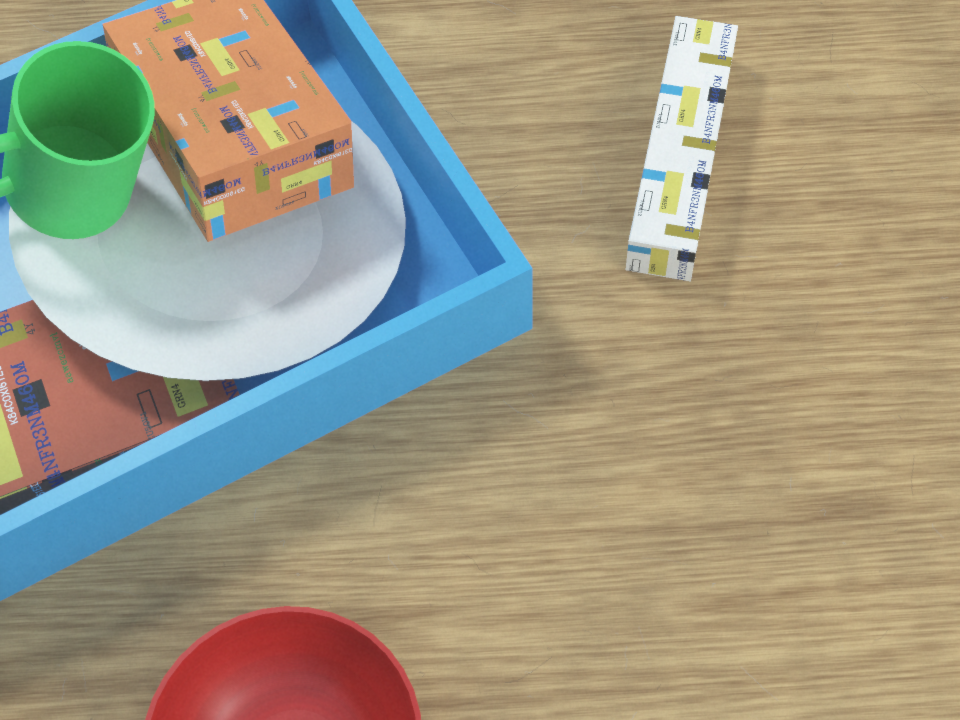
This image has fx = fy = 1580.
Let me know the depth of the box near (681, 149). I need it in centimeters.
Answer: 100.7 cm, roughly.
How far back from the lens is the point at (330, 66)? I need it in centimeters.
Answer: It's about 108.8 cm away.
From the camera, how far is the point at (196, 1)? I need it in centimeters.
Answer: Close to 100.9 cm.
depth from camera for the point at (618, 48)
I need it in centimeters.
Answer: It's about 109.2 cm away.
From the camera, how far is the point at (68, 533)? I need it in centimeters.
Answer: It's 89.7 cm away.
